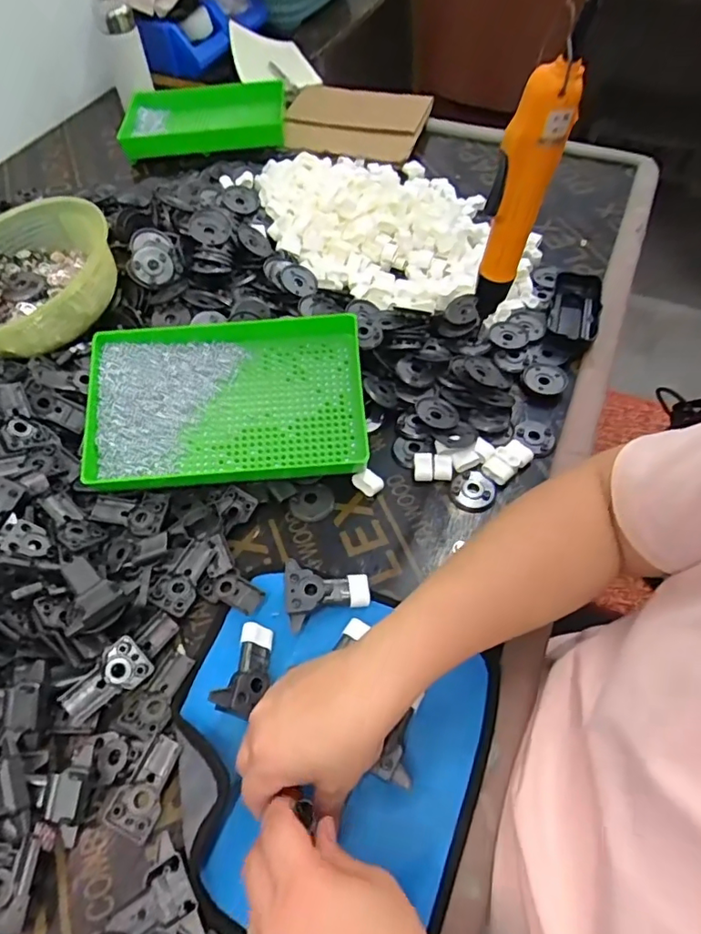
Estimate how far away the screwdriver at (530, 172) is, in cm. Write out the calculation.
Edges: (579, 59), (479, 315)
True size parallel to the image plane ≈ 21.9 cm
Size in the image = sqrt((579 - 479)^2 + (315 - 59)^2) = 275 px
Focal length ≈ 550 px
Distance from the camera = focal length * true size / size in the image = 550 * 21.9 / 275 = 43.8 cm
